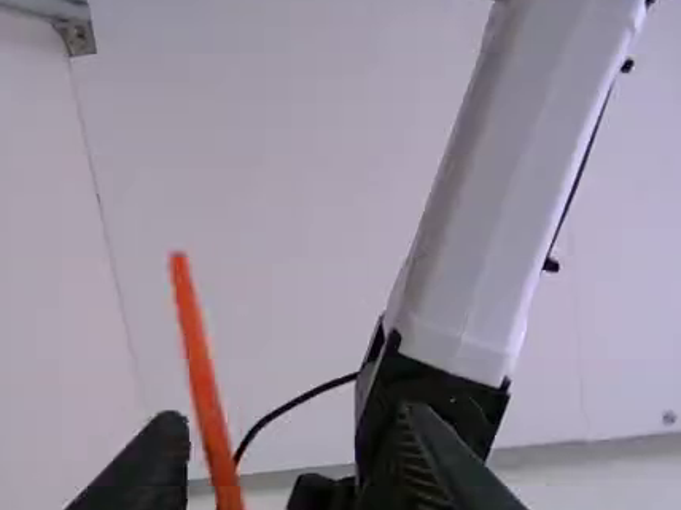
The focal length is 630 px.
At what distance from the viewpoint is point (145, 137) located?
0.784 m

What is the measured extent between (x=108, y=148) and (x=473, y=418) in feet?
2.154

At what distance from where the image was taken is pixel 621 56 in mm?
262

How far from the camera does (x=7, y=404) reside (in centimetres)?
55.0

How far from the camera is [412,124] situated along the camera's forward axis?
2.578 feet

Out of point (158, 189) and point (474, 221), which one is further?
point (158, 189)

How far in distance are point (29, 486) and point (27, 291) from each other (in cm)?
18.4

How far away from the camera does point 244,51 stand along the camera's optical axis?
759mm

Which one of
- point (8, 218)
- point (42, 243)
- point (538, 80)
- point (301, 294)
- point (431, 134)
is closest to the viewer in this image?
point (538, 80)

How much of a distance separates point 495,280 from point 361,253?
1.823ft

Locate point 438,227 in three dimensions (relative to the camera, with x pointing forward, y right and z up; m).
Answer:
(0.279, 0.043, 0.012)

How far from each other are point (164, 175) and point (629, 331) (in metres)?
0.646

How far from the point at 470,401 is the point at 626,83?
64.0cm

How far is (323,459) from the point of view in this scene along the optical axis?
36.04 inches

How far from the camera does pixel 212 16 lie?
0.748 m

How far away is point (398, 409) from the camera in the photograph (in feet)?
0.912

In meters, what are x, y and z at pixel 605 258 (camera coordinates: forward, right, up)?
(0.834, 0.341, -0.003)

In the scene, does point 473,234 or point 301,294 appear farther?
point 301,294

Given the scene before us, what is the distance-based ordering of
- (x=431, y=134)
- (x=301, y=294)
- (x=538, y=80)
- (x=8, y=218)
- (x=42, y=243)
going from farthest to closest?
(x=301, y=294) → (x=431, y=134) → (x=42, y=243) → (x=8, y=218) → (x=538, y=80)

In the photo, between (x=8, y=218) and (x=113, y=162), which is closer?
(x=8, y=218)

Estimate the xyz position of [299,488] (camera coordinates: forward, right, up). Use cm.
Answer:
(33.4, -2.2, -12.2)

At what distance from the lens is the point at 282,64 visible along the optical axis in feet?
2.505

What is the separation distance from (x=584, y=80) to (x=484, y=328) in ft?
0.368
